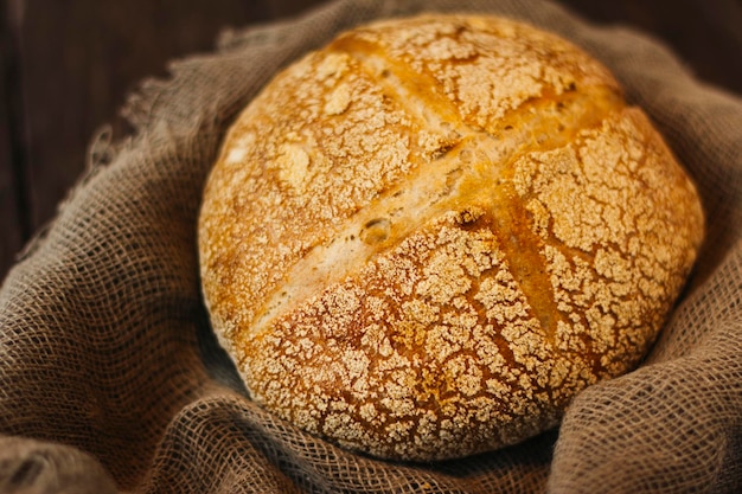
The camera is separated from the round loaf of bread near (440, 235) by 51.7 centimeters.
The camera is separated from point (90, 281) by 56.2 centimeters.
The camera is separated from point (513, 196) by 52.5 centimeters.
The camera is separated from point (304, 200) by 53.3 centimeters.
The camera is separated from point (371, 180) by 52.8 centimeters.
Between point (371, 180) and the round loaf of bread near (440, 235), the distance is 3.9 centimeters.
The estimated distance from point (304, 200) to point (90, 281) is 11.0 centimeters.
